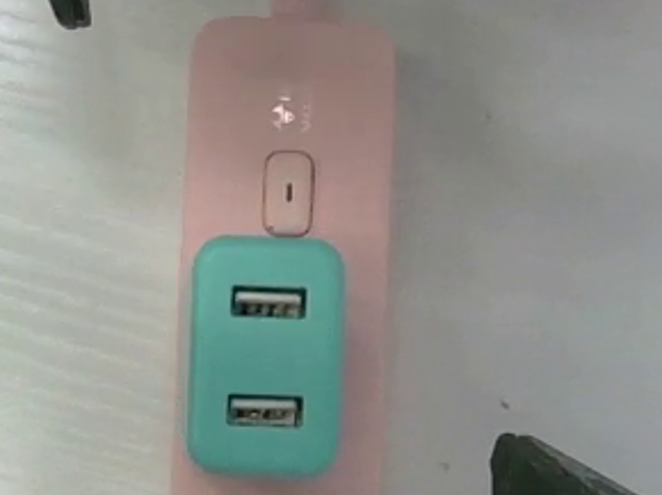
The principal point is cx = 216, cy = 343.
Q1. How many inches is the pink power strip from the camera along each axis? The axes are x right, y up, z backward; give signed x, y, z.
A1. (0.6, 2.2, -8.3)

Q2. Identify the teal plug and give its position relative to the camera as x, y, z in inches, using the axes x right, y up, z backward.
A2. (0.3, 0.3, -6.5)

